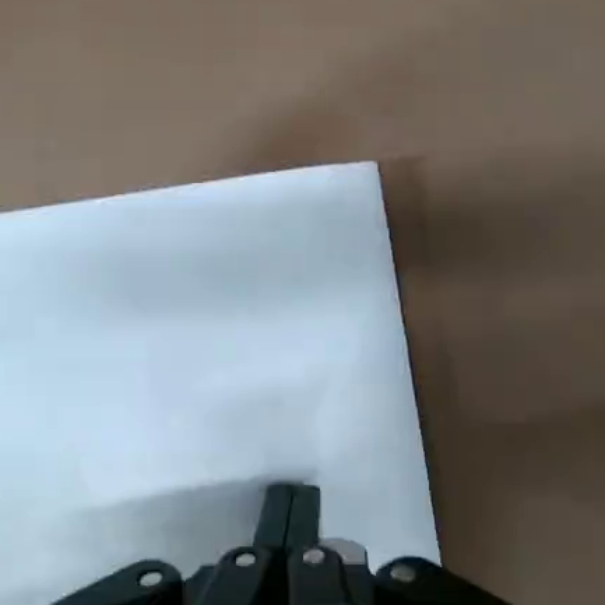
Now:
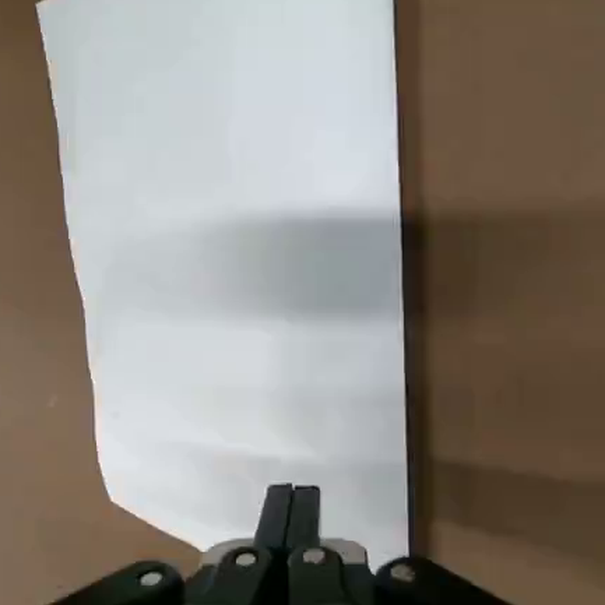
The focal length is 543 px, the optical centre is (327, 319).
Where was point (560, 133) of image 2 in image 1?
[530, 353]
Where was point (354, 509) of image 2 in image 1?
out of view
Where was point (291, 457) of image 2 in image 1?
hidden
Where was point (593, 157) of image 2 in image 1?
[559, 373]
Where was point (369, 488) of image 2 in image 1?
out of view
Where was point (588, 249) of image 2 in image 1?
[566, 443]
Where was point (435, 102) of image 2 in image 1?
[426, 321]
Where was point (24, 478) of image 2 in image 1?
hidden
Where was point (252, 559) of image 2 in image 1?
on the gripper
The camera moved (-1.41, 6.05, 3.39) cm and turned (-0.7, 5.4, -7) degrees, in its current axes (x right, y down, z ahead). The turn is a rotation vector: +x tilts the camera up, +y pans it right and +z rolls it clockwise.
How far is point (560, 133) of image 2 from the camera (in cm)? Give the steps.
In image 1: (530, 353)
Lens distortion: small
Corrected for the turn = (530, 353) rotated by (0.7, -5.4, 7) degrees = (468, 366)
Shift in y = 366 - 133 = 233 px
Pixels from centre = 366 - 319 = 47 px
Depth = (focal length × move down - pixels from centre × move ahead) / shift = (543 × 6.05 - 47 × 3.39) / 233 = (3285.15 - 159.33) / 233 = 3125.82 / 233 = 13.4 cm
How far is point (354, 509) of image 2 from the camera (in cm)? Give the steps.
In image 1: out of view, so can't triangulate
Depth ≈ 19.2 cm
